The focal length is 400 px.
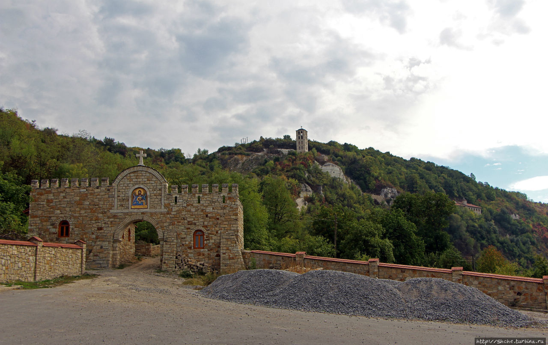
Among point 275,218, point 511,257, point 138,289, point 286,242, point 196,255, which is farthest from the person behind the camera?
point 511,257

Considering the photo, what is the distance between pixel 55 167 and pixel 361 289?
989 inches

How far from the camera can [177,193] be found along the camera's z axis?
73.0 ft

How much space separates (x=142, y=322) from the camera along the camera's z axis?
31.9 ft

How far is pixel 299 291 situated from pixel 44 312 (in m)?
7.41

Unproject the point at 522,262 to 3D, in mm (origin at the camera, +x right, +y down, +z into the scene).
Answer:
(38527, 13995, 62469)

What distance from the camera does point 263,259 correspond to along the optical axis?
20.6m

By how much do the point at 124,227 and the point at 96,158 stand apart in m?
16.0

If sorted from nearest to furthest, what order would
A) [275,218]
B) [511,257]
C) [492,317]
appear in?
[492,317], [275,218], [511,257]

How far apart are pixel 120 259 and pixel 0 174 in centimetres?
843

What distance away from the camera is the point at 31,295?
12.7m

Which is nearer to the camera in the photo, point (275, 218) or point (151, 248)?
point (151, 248)

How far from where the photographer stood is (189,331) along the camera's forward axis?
355 inches

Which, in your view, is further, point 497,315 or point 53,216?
point 53,216

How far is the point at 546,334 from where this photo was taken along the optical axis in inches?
392

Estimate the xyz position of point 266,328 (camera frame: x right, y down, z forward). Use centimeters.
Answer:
(-19, 367, 944)

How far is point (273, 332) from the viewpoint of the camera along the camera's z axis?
908cm

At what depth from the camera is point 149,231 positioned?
1233 inches

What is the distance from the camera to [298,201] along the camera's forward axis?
7212 centimetres

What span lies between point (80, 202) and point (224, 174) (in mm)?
13070

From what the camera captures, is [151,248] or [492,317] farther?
[151,248]

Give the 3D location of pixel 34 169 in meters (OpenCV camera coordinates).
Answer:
(-16.70, -0.19, 28.09)

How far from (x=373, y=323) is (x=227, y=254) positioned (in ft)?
38.9
